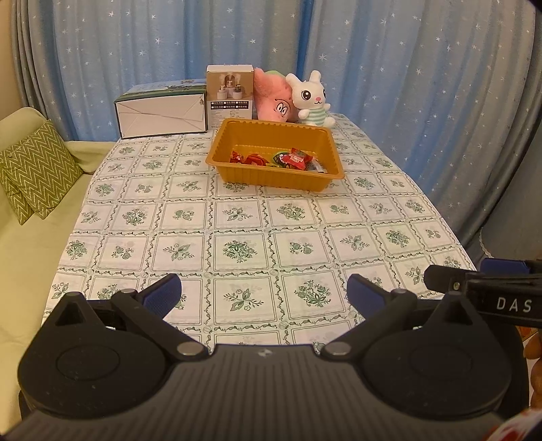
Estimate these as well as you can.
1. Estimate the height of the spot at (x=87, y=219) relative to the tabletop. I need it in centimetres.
Roughly 0.0 centimeters.
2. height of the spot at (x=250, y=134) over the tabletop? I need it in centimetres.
Roughly 3.5 centimeters.
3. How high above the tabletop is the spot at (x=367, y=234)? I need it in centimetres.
Roughly 0.0 centimeters.
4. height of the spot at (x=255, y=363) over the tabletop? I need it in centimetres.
Roughly 25.4 centimeters.
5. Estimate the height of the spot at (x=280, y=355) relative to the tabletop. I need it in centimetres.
Roughly 25.3 centimeters.
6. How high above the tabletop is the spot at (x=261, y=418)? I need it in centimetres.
Roughly 26.3 centimeters.
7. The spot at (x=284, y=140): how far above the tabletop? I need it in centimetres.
Roughly 2.6 centimeters.
